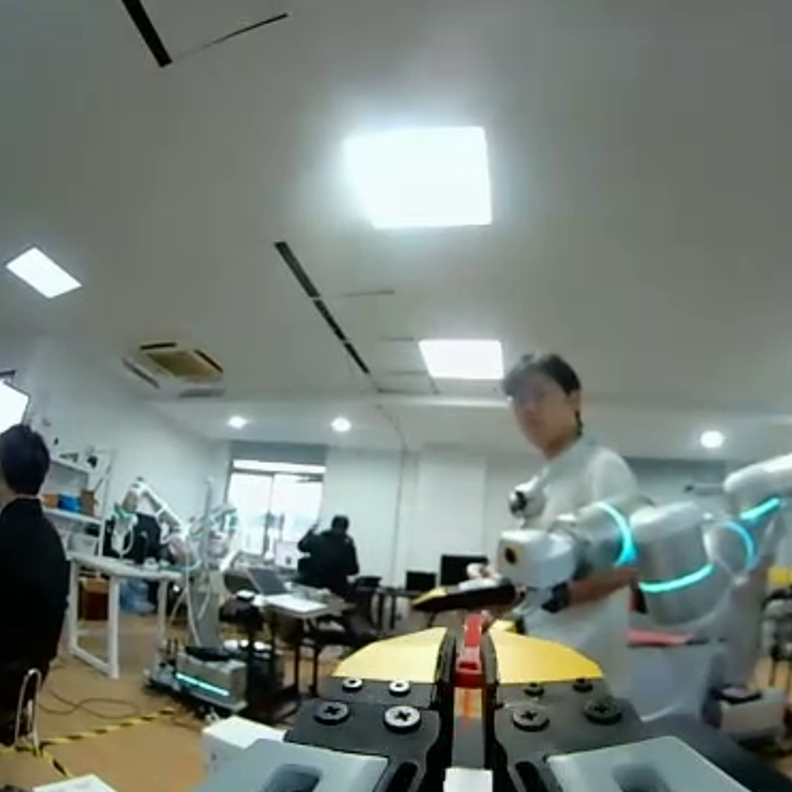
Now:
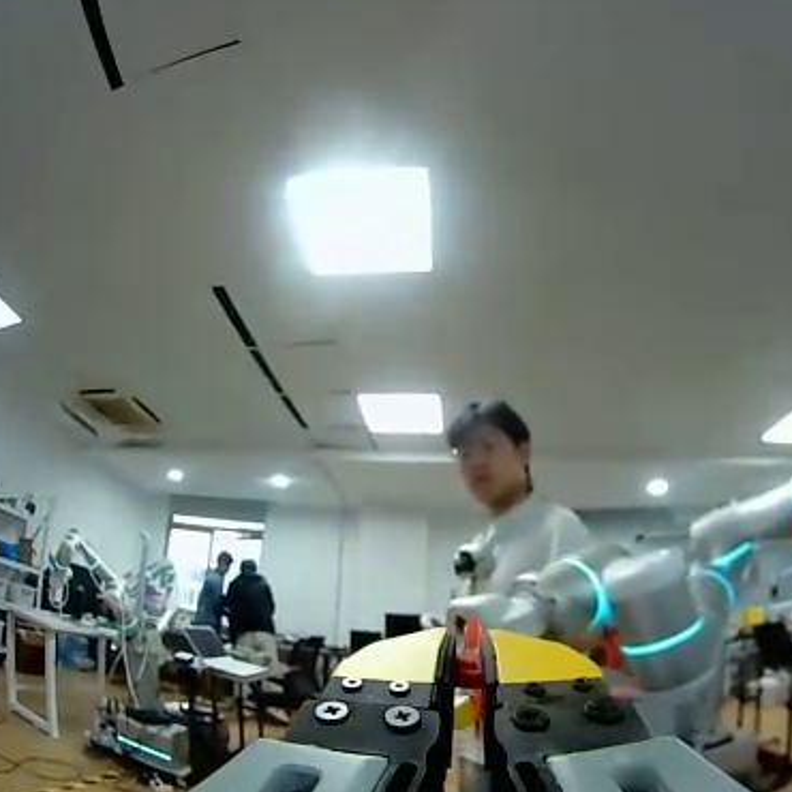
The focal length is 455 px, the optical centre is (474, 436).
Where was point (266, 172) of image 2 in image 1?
[317, 135]
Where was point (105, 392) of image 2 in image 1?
[167, 346]
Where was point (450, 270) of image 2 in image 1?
[506, 225]
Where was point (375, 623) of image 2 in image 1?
[431, 564]
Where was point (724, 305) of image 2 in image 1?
[777, 263]
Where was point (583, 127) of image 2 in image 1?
[632, 88]
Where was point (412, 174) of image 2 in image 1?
[466, 133]
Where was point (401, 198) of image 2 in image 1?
[456, 155]
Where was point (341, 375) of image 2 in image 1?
[402, 323]
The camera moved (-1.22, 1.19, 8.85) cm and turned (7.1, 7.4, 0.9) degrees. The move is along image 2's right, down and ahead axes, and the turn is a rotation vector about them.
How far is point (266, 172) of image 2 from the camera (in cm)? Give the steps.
In image 1: (317, 135)
Lens distortion: too large to triangulate
Depth ≈ 147.2 cm
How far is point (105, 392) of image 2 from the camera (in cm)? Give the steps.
In image 1: (167, 346)
Lens distortion: too large to triangulate
Depth ≈ 285.2 cm
